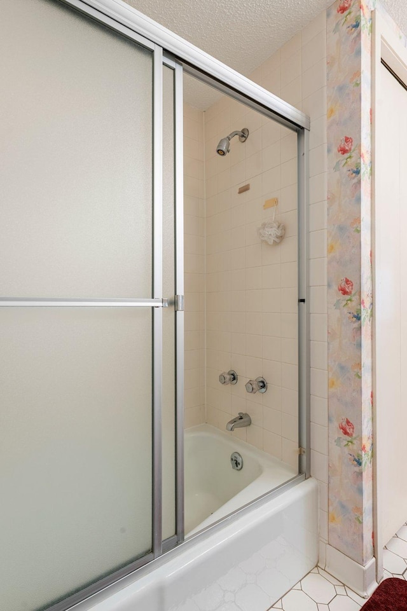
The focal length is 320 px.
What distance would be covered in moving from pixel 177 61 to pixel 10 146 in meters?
0.62

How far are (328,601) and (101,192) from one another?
164 centimetres

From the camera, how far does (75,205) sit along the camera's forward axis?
817 mm

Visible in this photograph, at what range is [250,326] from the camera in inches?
71.7

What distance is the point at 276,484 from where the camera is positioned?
1403 mm

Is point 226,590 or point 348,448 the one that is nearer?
point 226,590

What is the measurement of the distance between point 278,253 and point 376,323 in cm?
57

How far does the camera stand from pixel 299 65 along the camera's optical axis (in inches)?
60.0

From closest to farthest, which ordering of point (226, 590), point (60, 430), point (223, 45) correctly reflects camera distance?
point (60, 430) < point (226, 590) < point (223, 45)

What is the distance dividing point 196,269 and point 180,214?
1129 mm

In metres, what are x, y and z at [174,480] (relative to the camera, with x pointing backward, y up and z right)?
(-1.00, -0.54, -0.09)

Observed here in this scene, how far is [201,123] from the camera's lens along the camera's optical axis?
7.20 ft

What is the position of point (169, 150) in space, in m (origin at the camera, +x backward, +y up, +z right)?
(-1.00, 0.48, -0.11)

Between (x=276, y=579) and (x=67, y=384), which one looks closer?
(x=67, y=384)

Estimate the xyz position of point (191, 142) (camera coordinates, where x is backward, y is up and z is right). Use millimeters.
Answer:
(-2133, 1078, -82)

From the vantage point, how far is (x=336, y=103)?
136 centimetres

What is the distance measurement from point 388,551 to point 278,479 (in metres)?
0.59

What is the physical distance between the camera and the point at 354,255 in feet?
4.22

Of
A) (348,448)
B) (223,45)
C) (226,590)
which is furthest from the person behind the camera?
(223,45)

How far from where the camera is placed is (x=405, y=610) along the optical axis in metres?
1.15

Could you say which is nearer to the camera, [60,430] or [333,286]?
[60,430]

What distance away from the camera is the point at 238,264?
1922 millimetres

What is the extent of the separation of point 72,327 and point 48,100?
55 cm
